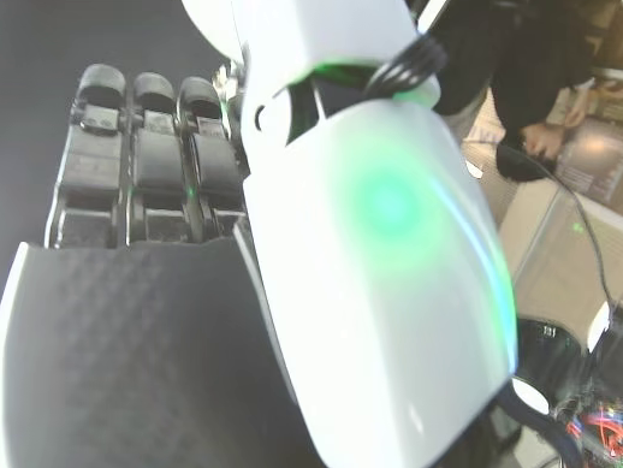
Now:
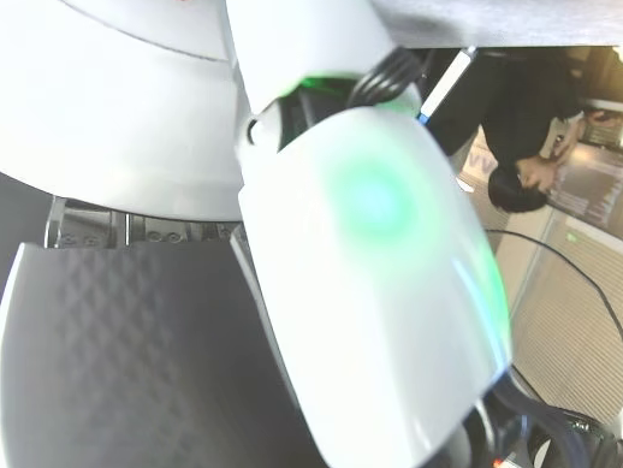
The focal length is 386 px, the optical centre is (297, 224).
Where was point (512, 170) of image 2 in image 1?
[519, 138]
